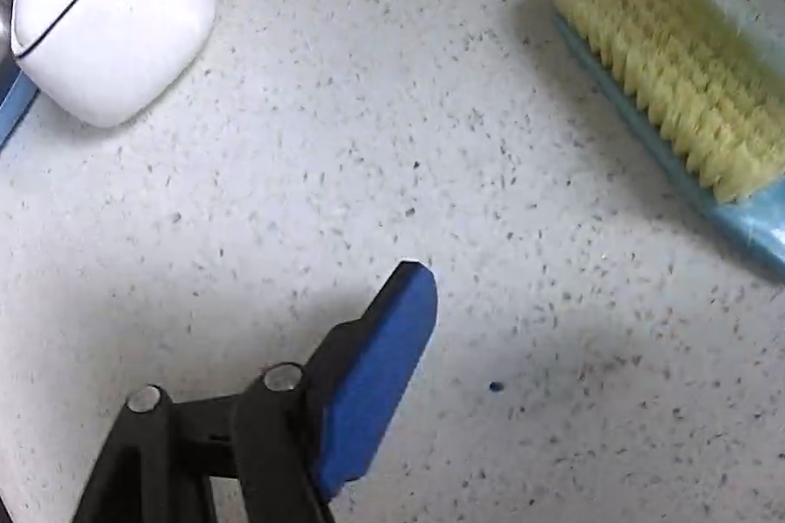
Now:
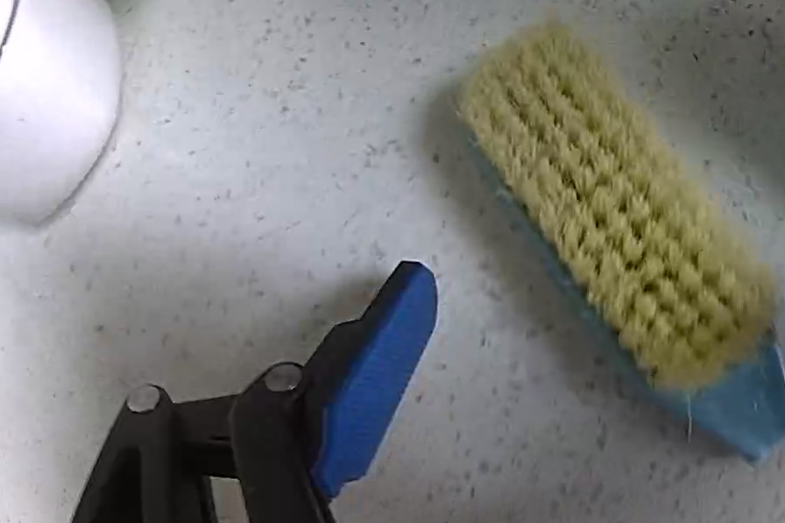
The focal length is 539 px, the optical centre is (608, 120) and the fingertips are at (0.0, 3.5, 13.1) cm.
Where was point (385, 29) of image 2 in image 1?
out of view
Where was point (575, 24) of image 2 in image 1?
out of view
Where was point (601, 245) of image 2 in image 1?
[675, 76]
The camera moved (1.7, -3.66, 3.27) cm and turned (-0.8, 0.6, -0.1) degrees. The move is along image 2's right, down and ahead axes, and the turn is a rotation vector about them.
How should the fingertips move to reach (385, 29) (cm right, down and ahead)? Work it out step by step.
Match in image 1: out of view, so can't triangulate
Estimated depth ≈ 14.7 cm
Right of the camera ≈ -6.6 cm
Down from the camera ≈ -2.7 cm
Offset = (right, down, depth) − fingertips = (-6.6, -2.7, 14.7) − (0.0, 3.5, 13.1) = (-6.6, -6.2, 1.6) cm
Between the fingers? no
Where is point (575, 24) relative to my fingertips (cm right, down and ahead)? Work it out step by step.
Match in image 1: out of view, so can't triangulate
Estimated depth ≈ 14.8 cm
Right of the camera = (x − centre x) × depth ÷ focal length = (575 − 608) × 14.8 ÷ 539 = -0.9 cm
Down from the camera = (y − centre y) × depth ÷ focal length = (24 − 120) × 14.8 ÷ 539 = -2.6 cm
Offset = (right, down, depth) − fingertips = (-0.9, -2.6, 14.8) − (0.0, 3.5, 13.1) = (-0.9, -6.1, 1.7) cm
Between the fingers? no
